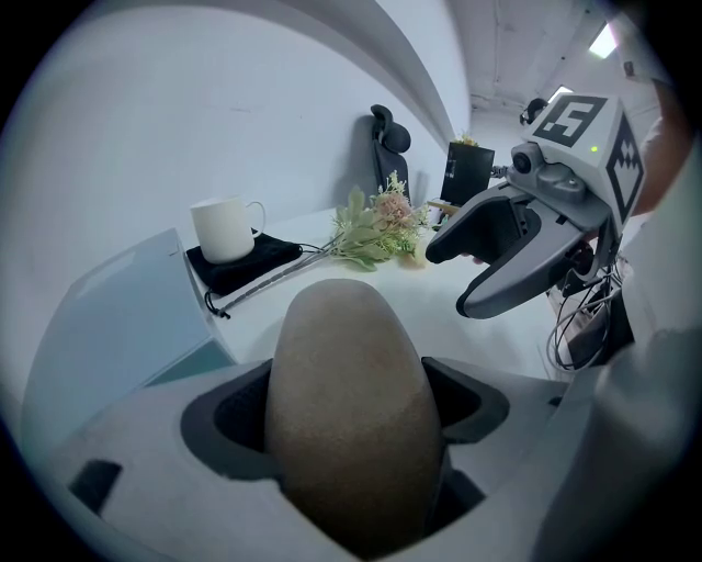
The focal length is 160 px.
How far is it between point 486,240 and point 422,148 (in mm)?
1489

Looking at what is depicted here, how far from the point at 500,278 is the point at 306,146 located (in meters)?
0.56

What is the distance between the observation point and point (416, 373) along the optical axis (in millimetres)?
71

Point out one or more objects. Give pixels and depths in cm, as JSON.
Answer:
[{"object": "brown oval case", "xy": [351, 412], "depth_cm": 5.1}]

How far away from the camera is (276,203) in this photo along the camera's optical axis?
16.49 inches

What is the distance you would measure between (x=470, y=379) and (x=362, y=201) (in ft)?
0.74

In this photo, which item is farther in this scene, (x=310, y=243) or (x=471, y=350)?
(x=310, y=243)

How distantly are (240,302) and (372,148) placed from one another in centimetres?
58.2

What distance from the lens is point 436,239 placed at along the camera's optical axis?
158mm

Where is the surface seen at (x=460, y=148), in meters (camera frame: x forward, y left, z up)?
(0.912, -0.818, 0.989)

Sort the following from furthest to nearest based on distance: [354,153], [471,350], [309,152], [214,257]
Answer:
1. [354,153]
2. [309,152]
3. [214,257]
4. [471,350]

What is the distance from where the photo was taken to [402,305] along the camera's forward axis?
0.595ft

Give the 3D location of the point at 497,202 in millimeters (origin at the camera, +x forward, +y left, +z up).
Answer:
(112, -132, 70)

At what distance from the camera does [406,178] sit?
32.11 inches

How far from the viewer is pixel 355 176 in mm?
632

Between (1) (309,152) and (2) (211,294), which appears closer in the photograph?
(2) (211,294)

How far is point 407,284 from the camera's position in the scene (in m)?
0.21

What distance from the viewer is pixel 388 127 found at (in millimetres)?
487
